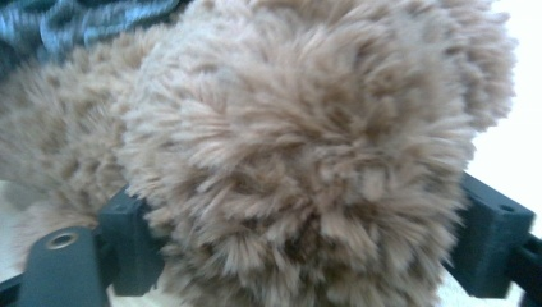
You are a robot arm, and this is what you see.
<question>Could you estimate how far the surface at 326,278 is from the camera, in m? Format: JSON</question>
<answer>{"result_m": 0.065}</answer>
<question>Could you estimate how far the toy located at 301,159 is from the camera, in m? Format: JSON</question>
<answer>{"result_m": 0.065}</answer>
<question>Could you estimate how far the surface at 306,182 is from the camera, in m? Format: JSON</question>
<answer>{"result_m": 0.064}</answer>
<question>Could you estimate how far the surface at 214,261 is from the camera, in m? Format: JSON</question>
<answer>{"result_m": 0.067}</answer>
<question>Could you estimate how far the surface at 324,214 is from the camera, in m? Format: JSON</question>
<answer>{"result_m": 0.063}</answer>
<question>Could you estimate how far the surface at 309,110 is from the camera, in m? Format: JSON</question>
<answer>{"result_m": 0.065}</answer>
